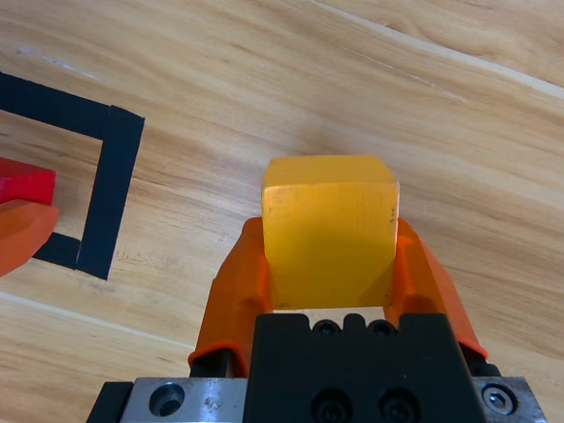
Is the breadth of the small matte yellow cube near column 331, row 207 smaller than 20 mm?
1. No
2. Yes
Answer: 1.
